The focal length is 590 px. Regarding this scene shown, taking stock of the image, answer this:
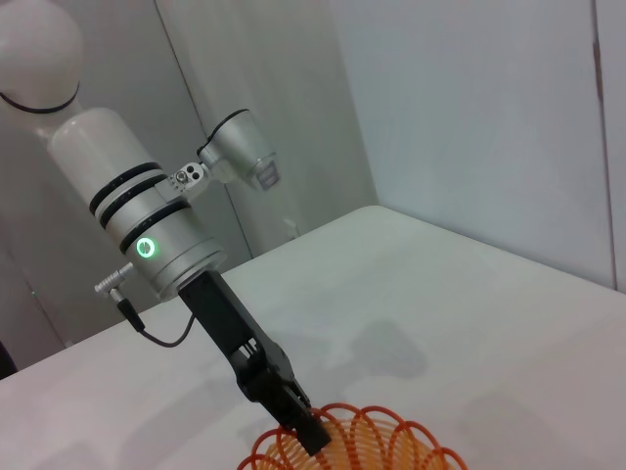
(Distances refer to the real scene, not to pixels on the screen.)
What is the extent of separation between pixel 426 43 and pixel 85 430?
52.3 centimetres

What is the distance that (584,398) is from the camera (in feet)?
1.507

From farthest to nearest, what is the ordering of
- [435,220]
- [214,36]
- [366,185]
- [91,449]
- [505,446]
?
[214,36] > [366,185] > [435,220] > [91,449] > [505,446]

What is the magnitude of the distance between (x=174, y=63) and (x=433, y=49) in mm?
1150

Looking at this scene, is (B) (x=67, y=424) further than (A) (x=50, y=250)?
No

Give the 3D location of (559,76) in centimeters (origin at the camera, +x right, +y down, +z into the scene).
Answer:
(20.1, -13.4, 50.1)

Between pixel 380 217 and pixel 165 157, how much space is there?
990mm

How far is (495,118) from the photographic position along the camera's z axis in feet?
1.942

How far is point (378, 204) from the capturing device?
92.1 centimetres

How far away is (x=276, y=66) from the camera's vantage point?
1.221 metres

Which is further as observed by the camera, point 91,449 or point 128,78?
point 128,78

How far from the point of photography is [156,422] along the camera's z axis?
564mm

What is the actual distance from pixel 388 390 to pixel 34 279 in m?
1.385

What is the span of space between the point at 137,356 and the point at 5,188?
41.76 inches

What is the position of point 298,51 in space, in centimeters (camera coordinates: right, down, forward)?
(-3.9, -35.2, 112.9)

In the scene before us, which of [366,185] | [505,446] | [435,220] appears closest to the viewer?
[505,446]

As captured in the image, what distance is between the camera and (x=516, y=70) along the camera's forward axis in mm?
540

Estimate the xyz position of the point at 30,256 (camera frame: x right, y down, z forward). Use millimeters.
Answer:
(-772, 51, 1601)

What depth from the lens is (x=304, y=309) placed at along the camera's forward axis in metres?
0.682

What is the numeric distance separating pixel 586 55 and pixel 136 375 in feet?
1.748

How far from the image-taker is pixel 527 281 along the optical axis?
618 millimetres

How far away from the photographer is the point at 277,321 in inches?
26.48

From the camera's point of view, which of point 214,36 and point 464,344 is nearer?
point 464,344
